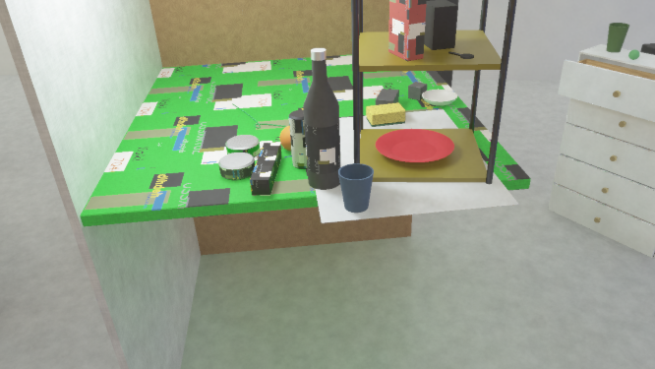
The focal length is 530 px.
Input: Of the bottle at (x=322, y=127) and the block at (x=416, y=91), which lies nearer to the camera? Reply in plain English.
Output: The bottle is closer to the camera.
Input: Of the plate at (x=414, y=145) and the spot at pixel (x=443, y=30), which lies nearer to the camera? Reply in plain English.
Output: The spot at pixel (x=443, y=30) is closer to the camera.
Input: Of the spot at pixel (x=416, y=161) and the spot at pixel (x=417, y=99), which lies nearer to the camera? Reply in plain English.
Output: The spot at pixel (x=416, y=161) is closer to the camera.
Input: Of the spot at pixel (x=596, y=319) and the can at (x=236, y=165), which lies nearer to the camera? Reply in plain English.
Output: The can at (x=236, y=165) is closer to the camera.
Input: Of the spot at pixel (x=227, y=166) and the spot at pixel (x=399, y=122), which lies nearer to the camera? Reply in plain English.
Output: The spot at pixel (x=227, y=166) is closer to the camera.
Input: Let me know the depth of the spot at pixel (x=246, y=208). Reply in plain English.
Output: Around 3.8 feet.
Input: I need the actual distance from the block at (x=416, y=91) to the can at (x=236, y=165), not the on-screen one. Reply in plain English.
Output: roughly 2.2 feet
